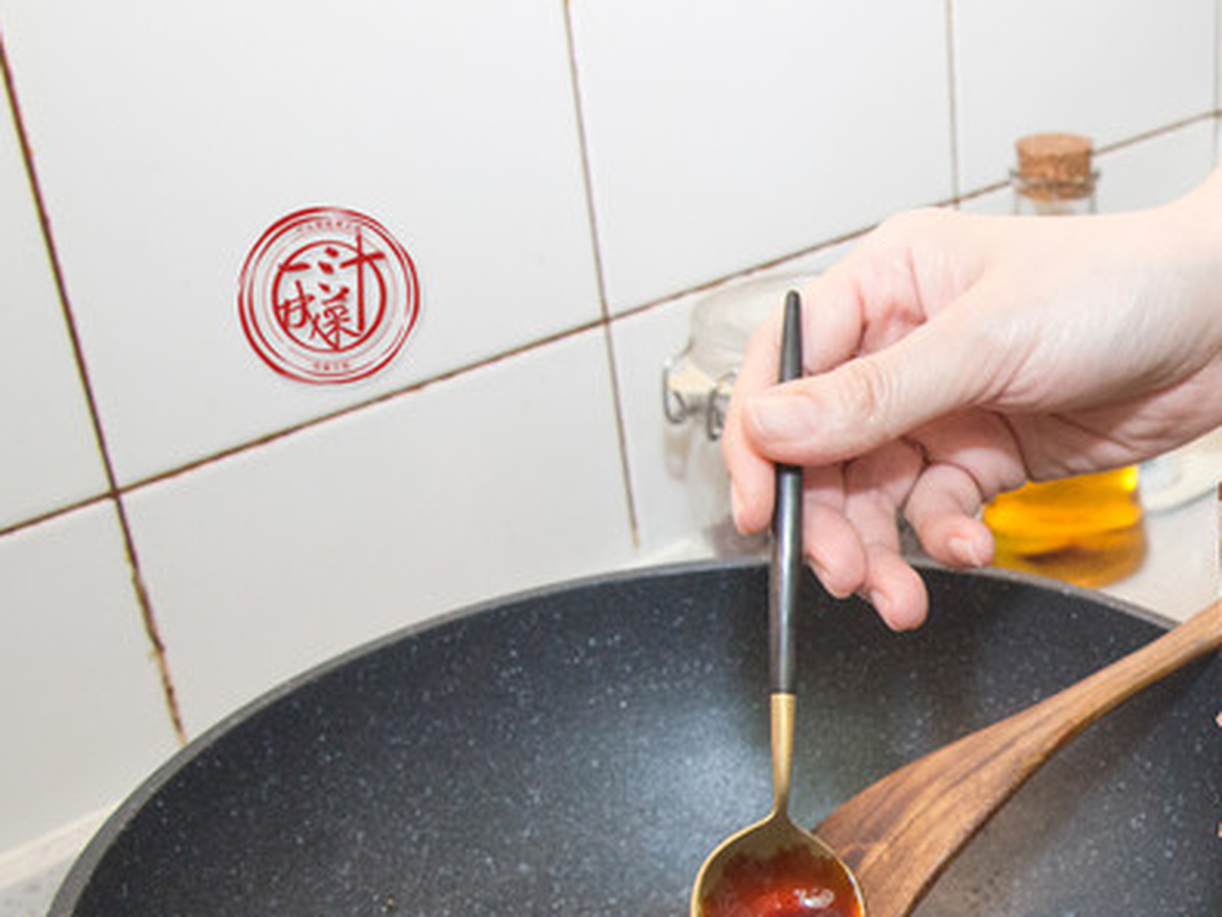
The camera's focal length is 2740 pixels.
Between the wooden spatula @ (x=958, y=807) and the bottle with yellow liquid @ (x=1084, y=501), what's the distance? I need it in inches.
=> distance from the wooden spatula @ (x=958, y=807) to the bottle with yellow liquid @ (x=1084, y=501) is roughly 9.2 in
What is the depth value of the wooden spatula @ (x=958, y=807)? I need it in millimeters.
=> The distance between the lens and the wooden spatula @ (x=958, y=807) is 659 mm.
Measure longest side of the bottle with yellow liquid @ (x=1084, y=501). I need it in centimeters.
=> In the real world, the longest dimension of the bottle with yellow liquid @ (x=1084, y=501) is about 14.2 cm.
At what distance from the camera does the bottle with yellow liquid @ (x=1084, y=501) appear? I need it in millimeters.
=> From where the picture was taken, the bottle with yellow liquid @ (x=1084, y=501) is about 869 mm away.
